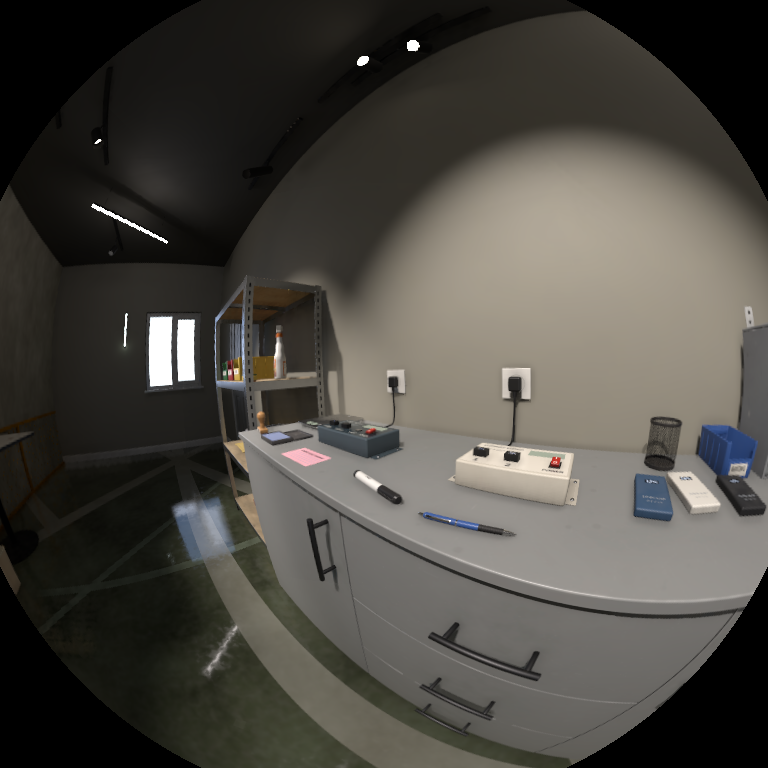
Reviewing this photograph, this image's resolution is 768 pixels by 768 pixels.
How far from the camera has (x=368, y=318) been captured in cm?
102.6

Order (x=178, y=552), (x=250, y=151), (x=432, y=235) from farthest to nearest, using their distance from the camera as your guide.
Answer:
(x=250, y=151) → (x=178, y=552) → (x=432, y=235)

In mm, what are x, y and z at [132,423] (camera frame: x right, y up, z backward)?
(-3683, -578, -2428)

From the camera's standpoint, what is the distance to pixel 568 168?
1.345ft

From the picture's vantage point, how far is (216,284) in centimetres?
334.8

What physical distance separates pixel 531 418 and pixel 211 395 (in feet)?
13.752

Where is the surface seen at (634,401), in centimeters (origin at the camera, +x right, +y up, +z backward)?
(60.5, -4.2, -40.7)

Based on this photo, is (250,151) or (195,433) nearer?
(250,151)

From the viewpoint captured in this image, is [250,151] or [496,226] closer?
[496,226]

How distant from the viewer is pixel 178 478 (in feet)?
6.593

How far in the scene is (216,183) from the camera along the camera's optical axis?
4.939 ft

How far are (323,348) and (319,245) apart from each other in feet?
1.970

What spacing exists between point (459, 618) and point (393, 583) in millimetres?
125

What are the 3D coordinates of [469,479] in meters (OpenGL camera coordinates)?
(0.147, -0.164, -0.403)

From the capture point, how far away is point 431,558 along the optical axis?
0.842ft

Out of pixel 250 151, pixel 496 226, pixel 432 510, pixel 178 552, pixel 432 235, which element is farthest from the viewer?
pixel 250 151

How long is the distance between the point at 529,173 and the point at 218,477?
321.9 cm

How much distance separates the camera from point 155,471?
2052 millimetres

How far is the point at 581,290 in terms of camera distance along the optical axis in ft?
1.582

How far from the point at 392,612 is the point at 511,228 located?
0.970 meters

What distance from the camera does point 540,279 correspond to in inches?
21.91

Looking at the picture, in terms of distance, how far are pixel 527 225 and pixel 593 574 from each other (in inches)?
30.91

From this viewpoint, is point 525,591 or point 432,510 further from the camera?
point 432,510
